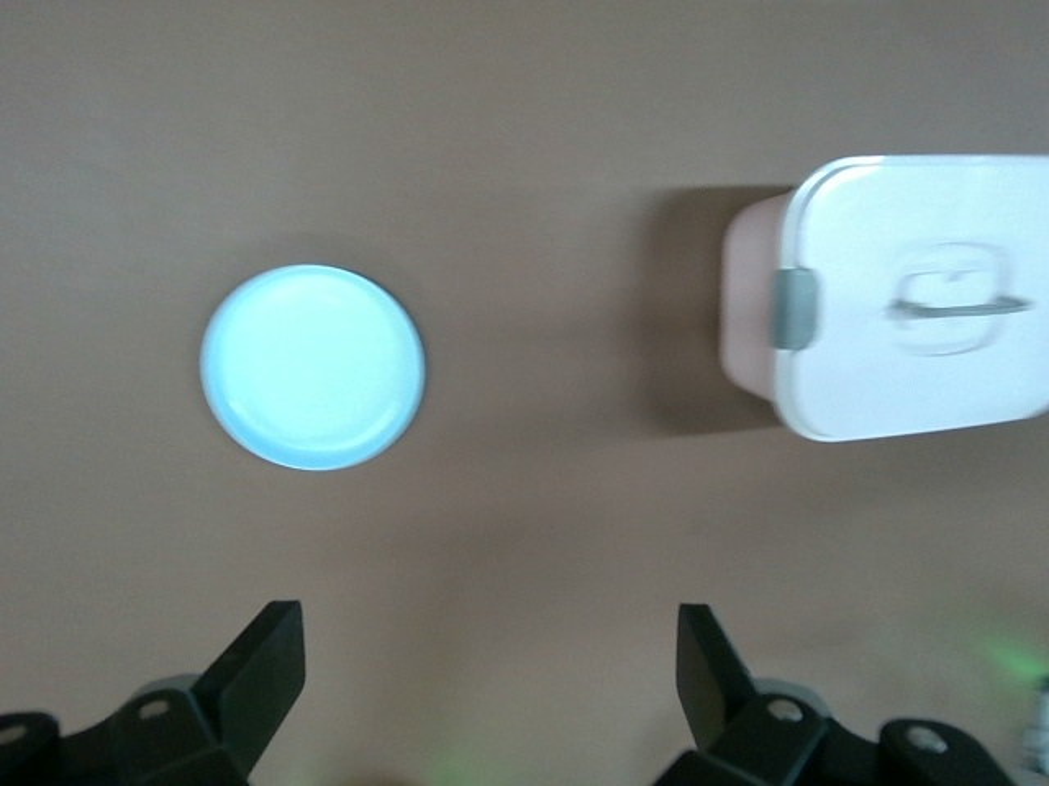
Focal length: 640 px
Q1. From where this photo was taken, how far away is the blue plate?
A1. About 22.8 inches

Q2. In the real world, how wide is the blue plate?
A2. About 7.6 inches

